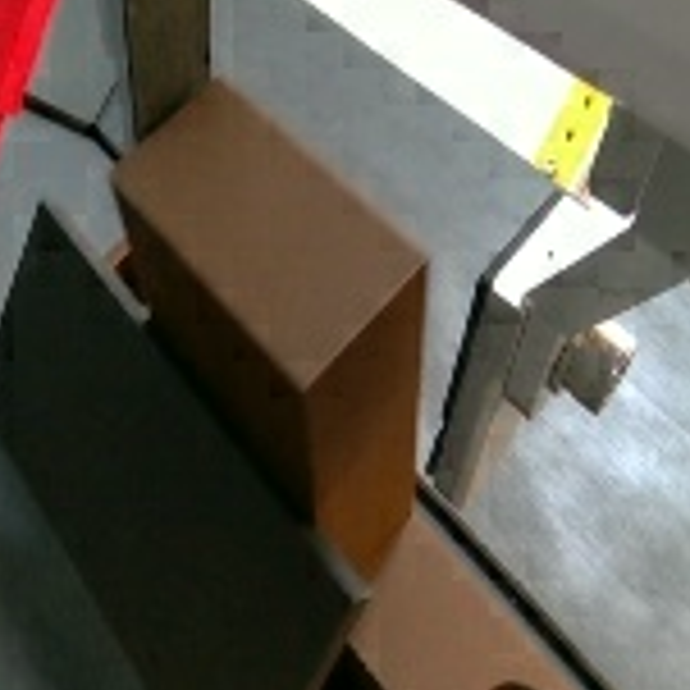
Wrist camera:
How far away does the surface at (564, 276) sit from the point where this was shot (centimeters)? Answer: Around 10.3cm.
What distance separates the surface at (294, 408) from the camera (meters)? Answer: Depth: 0.122m.
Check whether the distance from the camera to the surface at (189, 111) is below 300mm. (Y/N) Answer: Y
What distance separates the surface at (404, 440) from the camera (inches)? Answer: Roughly 6.1in.
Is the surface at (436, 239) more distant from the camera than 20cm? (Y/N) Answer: Y
